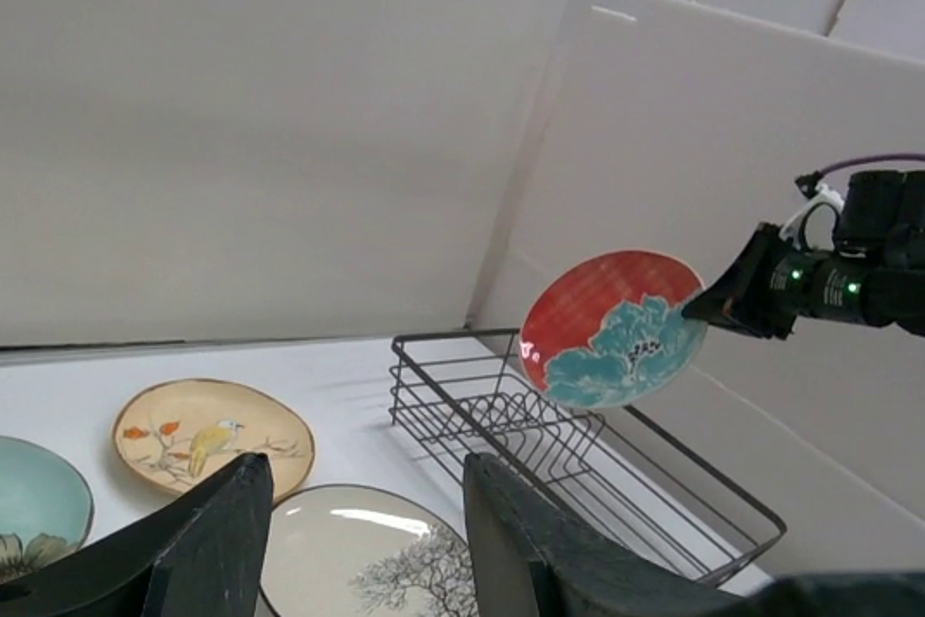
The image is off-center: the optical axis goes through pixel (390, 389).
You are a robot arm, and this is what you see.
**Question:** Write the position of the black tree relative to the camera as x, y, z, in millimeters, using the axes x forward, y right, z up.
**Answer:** (622, 36, -170)

